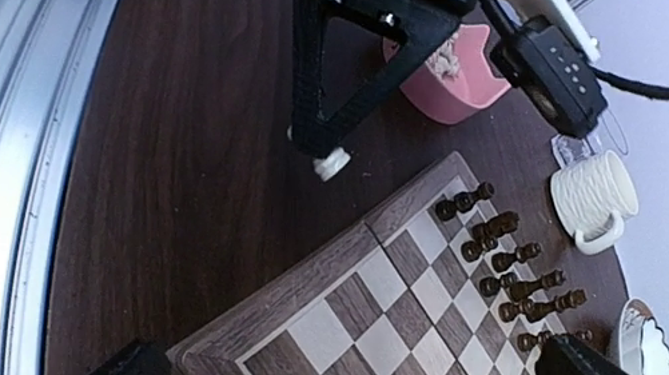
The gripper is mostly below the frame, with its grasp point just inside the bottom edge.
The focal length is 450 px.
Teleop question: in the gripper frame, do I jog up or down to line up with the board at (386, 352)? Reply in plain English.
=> Move the gripper down.
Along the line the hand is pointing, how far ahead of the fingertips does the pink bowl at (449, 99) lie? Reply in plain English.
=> It's 31.9cm.
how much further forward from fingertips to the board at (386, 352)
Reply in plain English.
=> Still 10.3cm.
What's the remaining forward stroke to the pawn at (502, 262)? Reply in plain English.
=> About 20.2cm, forward only.
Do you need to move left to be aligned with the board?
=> no
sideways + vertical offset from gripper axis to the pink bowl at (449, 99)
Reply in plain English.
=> Move the gripper 9.0cm right and 5.1cm down.
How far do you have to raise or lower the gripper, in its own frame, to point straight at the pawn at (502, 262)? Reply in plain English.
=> The gripper should go 14.4cm down.
